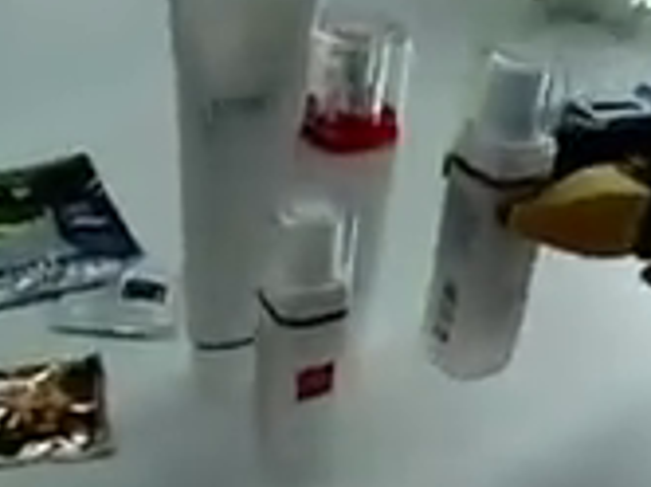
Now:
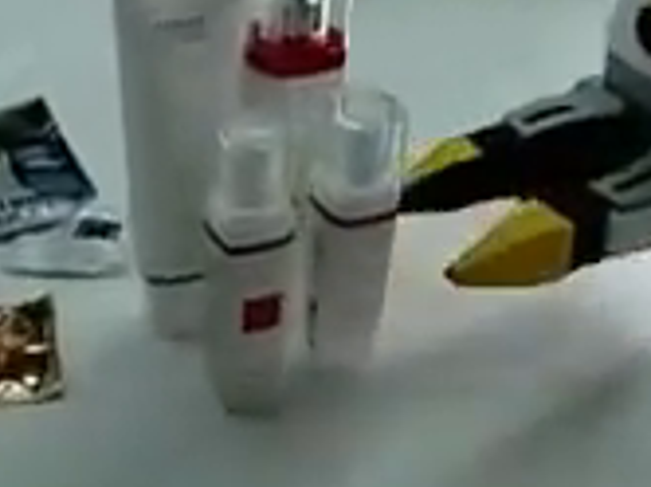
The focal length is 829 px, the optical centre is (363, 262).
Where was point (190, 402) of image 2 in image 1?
[238, 466]
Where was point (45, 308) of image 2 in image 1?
[93, 367]
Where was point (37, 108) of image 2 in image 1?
[80, 164]
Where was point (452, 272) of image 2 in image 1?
moved
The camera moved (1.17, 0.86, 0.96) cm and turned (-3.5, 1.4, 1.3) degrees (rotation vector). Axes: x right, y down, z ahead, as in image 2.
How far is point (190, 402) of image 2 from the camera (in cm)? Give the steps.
Same point in image 1: (238, 466)
Lens distortion: small
Corrected for the turn = (238, 466) rotated by (3.5, -1.4, -1.3) degrees = (223, 417)
Shift in x = 223 - 190 = 33 px
Pixels from centre = 223 - 363 = -140 px
Depth = (focal length × move right - pixels from centre × move ahead) / shift = (829 × 1.17 - (-140) × 0.96) / 33 = (969.93 - (-134.4)) / 33 = 1104.33 / 33 = 33.5 cm
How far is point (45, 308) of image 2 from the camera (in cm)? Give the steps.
Same point in image 1: (93, 367)
Lens distortion: too large to triangulate
Depth by eye ≈ 36.1 cm
